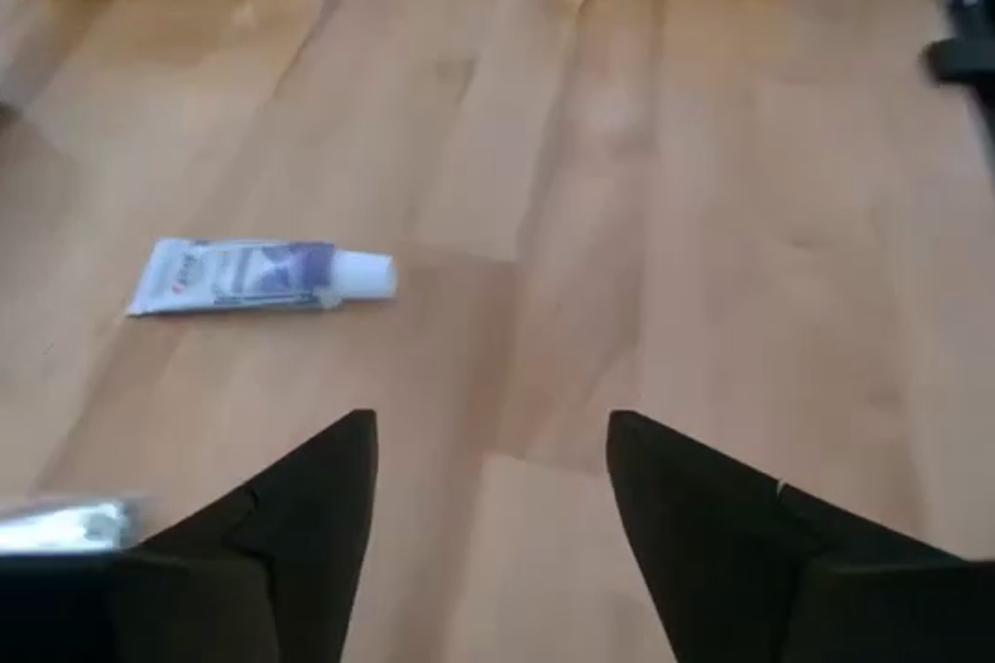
In your own frame, how far and which ways do you need to move to touch the tube? Tell me briefly.
Answer:
7.4 centimetres left, 0.3 centimetres up and 11.0 centimetres forward, gripper frame.
Quick sanity check: is the packet closer than 29 centimetres to the end effector tips? Answer yes or no.
Answer:
Yes
